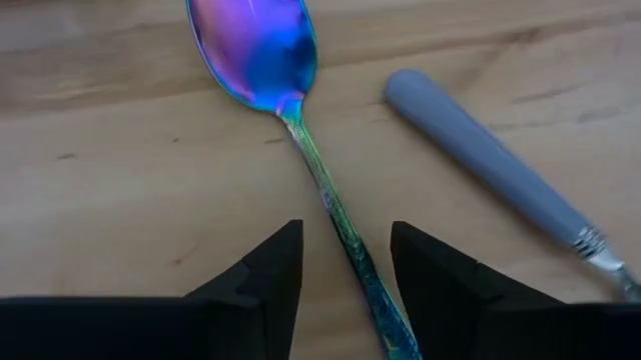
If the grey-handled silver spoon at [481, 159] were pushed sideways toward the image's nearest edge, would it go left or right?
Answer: right
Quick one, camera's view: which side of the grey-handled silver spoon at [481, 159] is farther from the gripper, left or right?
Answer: right
